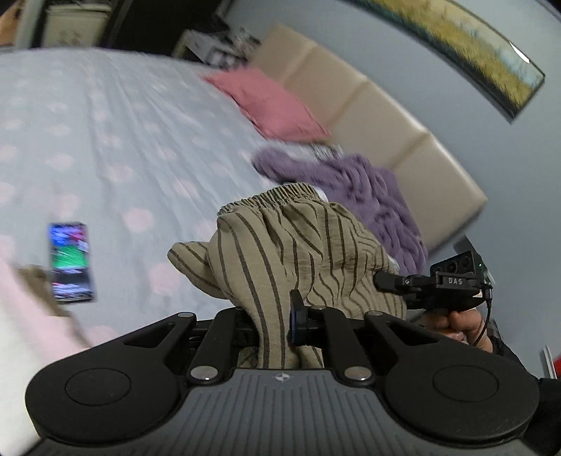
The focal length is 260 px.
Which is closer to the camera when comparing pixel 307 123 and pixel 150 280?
pixel 150 280

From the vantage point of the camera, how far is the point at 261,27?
1615 millimetres

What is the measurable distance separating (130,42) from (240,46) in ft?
3.399

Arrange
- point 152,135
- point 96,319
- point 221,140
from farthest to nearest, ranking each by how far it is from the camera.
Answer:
point 221,140 > point 152,135 > point 96,319

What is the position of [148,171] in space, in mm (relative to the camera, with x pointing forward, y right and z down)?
(583, -337, -164)

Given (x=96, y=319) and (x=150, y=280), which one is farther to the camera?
(x=150, y=280)

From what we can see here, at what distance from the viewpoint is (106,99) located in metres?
0.659

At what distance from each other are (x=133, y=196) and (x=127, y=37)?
7.033 ft

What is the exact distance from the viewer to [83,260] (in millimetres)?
364

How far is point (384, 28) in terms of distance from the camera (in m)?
1.097

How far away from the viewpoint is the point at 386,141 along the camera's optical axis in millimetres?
1208

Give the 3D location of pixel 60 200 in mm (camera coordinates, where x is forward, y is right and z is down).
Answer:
(394, -464, -74)

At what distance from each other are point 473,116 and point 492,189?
0.381m

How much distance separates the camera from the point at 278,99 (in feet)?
3.896

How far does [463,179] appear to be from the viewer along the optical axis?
1019mm

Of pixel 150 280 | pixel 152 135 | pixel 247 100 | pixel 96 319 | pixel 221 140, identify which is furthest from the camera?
pixel 247 100

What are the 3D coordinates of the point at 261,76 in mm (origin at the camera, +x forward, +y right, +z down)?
(1290, -123, -906)

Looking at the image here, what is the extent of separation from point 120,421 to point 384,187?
1.150 meters

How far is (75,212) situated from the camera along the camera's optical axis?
40.4 cm

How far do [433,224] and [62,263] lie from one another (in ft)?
4.657

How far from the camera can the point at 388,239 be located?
1.030m

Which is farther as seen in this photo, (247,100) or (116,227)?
(247,100)

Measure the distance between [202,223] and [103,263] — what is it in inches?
10.05
